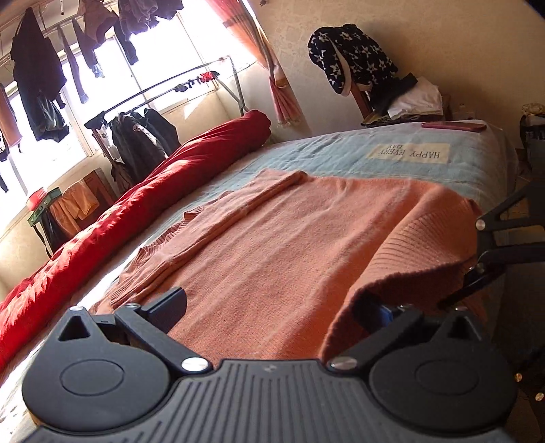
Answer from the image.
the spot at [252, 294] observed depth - 9.7 in
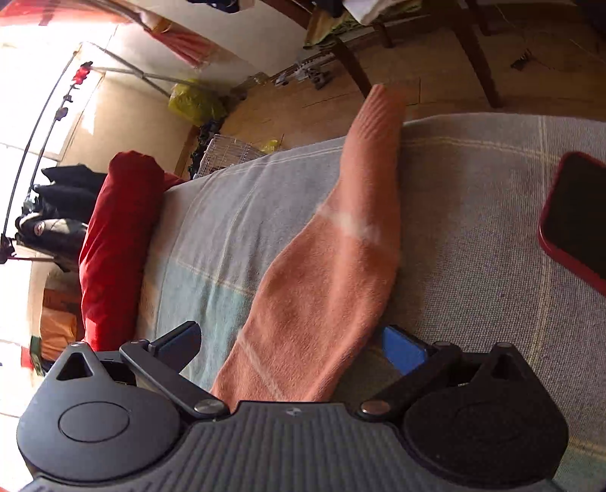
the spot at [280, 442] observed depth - 1.8 in
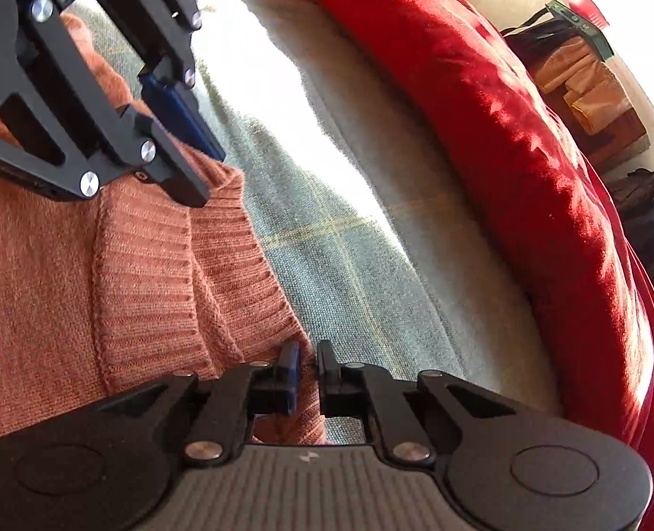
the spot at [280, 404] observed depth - 3.6 in
